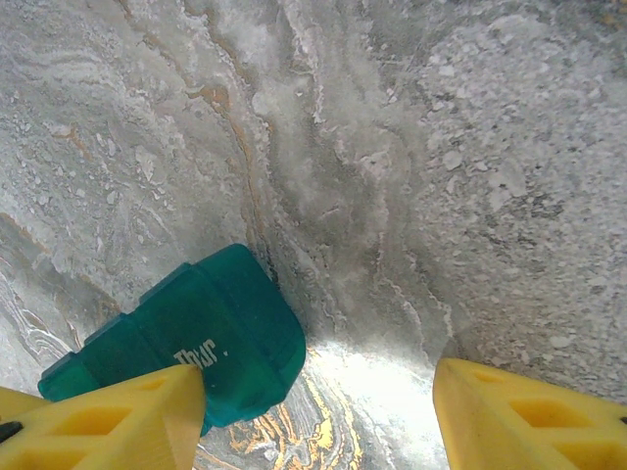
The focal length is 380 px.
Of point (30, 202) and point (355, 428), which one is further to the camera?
point (30, 202)

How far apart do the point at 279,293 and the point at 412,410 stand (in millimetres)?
47

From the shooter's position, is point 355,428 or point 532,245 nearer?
point 532,245

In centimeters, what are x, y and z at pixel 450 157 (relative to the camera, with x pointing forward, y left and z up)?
(8.5, -3.0, 1.7)

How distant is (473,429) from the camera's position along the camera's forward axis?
0.07 m

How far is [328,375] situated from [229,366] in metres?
0.03

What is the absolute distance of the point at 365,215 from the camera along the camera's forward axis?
95mm

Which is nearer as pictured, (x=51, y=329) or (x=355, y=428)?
(x=355, y=428)

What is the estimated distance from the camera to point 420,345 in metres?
0.10

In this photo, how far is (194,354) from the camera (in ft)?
0.30

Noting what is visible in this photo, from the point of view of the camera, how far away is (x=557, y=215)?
78 millimetres

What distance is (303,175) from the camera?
0.329ft

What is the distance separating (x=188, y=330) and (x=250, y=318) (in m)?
0.02

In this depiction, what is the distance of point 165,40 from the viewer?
0.11 meters

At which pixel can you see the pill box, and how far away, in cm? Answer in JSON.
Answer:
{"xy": [211, 334], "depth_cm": 9.0}

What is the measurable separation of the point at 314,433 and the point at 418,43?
0.354 feet

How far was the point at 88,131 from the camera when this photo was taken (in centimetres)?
13.0

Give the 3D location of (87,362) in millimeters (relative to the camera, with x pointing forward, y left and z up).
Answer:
(106, 63, -36)
